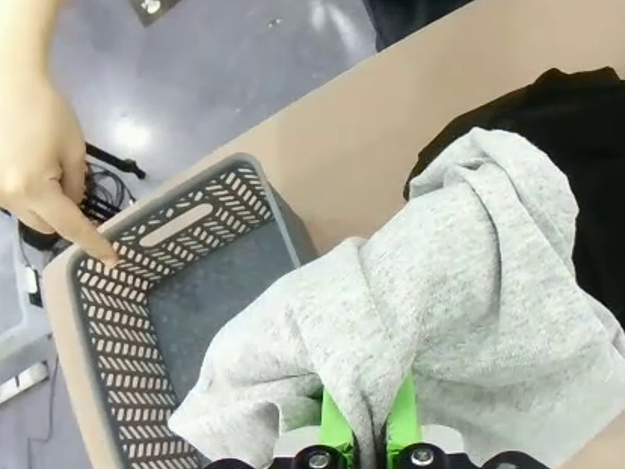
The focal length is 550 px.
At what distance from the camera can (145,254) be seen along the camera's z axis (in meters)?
0.547

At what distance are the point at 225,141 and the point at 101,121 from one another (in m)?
0.605

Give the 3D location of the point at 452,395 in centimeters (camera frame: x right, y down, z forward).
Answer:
(4.0, 4.7, 15.1)

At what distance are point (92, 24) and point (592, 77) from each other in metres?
2.331

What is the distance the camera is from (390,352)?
0.126 metres

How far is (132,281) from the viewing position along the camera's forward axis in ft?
1.884

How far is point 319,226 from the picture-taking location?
565 mm

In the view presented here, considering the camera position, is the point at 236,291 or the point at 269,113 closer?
the point at 236,291

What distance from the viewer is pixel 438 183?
0.557 feet

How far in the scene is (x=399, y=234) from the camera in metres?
0.146

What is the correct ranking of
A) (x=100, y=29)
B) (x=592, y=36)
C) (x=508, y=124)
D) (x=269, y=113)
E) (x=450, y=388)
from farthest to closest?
(x=100, y=29) > (x=269, y=113) > (x=592, y=36) > (x=508, y=124) > (x=450, y=388)

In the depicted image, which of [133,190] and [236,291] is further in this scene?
[133,190]

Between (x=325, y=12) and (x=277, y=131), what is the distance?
1.330 meters

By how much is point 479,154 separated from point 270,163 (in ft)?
1.482

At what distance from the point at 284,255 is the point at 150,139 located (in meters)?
1.467

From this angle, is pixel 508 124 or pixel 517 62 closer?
pixel 508 124

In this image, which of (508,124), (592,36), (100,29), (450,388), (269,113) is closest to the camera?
(450,388)

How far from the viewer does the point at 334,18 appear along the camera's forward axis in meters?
1.754

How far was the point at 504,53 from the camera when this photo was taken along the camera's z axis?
0.549 m

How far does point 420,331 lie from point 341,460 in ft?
0.147

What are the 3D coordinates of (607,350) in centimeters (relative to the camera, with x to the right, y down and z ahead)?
(9.2, 3.7, 15.1)

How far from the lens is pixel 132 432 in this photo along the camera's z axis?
1.511 ft

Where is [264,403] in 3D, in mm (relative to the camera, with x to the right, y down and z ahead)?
(-13, 44, 137)
